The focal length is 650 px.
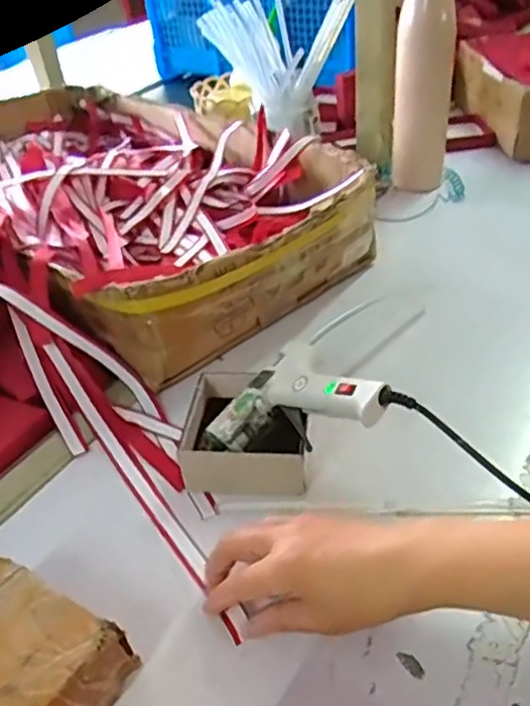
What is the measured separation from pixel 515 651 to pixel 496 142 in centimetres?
84.0

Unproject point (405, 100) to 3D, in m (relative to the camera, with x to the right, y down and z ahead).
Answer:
(0.184, -0.329, 0.860)

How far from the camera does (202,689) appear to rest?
0.387 meters

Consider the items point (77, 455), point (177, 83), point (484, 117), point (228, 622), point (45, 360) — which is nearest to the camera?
point (228, 622)

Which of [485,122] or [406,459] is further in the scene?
[485,122]

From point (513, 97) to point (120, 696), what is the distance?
2.896 feet

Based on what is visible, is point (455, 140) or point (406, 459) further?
point (455, 140)

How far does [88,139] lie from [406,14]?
509mm

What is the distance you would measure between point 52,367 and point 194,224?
24.0 centimetres

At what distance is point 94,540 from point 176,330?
19.5 centimetres

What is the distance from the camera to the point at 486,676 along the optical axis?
375mm

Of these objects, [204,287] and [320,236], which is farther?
[320,236]

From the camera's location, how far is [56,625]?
14.87 inches

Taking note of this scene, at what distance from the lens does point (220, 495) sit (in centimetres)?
51.2

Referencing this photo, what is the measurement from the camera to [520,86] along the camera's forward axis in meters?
0.887

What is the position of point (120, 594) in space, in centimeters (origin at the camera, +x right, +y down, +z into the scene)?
(-10.1, 16.9, 45.2)

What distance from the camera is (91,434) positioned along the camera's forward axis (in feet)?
1.891

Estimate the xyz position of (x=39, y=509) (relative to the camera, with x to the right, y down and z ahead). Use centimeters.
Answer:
(-17.6, 12.3, 51.7)

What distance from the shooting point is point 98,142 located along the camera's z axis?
103.4 centimetres

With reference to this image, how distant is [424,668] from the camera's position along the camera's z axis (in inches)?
15.15

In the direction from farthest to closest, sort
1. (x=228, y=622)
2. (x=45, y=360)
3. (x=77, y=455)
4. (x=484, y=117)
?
(x=484, y=117)
(x=45, y=360)
(x=77, y=455)
(x=228, y=622)

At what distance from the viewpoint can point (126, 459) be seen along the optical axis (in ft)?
1.802

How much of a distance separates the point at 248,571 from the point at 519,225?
0.588 m
